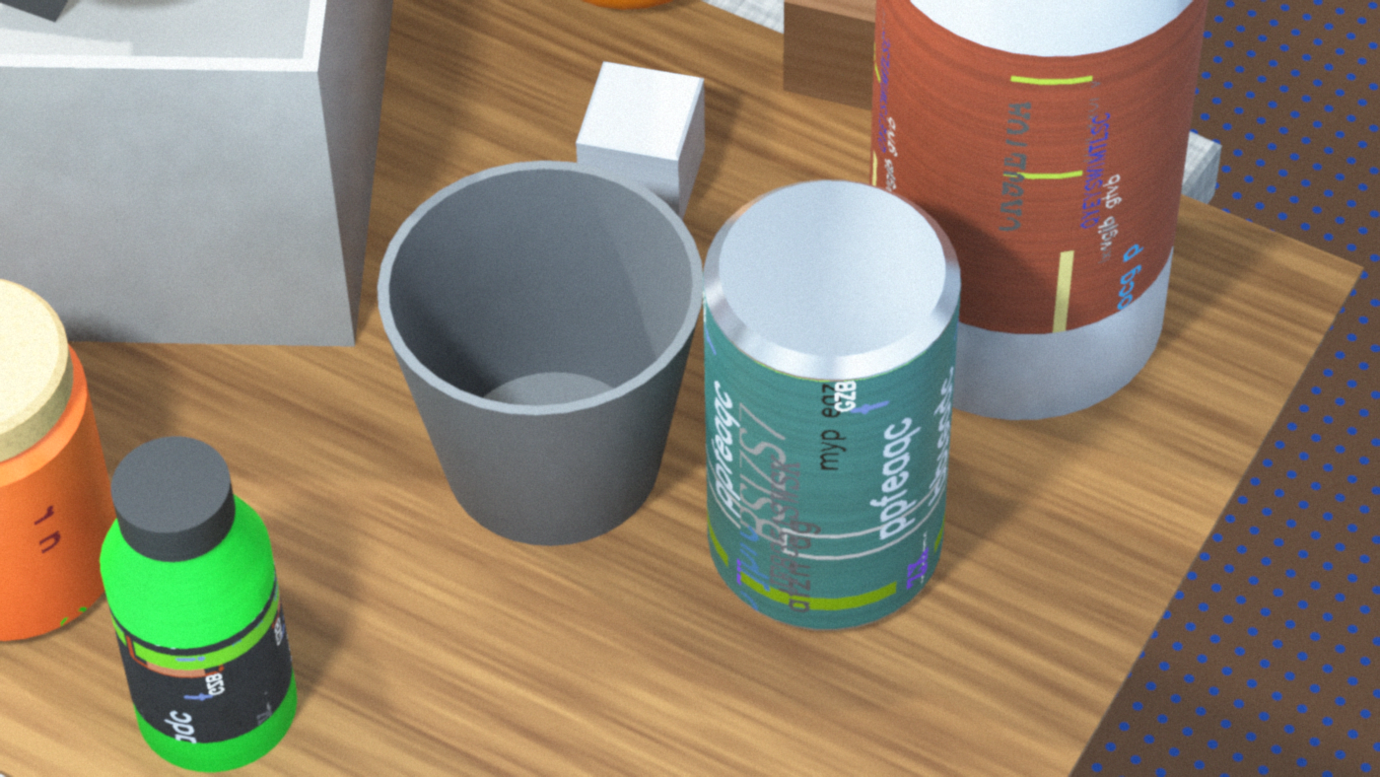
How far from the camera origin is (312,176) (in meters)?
1.044

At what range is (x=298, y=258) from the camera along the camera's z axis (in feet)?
3.520

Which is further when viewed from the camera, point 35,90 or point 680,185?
point 680,185

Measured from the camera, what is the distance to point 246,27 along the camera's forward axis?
1.178m

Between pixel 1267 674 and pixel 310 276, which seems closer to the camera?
pixel 310 276

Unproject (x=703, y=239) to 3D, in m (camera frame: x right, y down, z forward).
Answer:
(0.004, -0.045, 1.128)

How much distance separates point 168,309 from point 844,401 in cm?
23.8

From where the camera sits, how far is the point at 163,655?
0.972 metres

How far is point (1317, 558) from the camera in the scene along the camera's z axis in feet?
6.944

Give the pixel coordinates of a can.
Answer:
(828, 401)

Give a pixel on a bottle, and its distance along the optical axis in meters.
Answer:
(196, 609), 0.959 meters

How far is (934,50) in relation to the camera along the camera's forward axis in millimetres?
978

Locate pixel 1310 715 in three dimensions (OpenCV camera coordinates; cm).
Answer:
(33.8, 17.8, 205.4)

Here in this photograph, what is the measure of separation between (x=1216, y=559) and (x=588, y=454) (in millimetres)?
1152

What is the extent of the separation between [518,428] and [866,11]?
20.5 cm

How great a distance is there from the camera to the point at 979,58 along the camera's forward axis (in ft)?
3.179

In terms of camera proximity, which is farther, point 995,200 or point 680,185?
point 680,185

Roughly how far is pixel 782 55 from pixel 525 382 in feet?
0.495

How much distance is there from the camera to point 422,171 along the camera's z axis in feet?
3.758
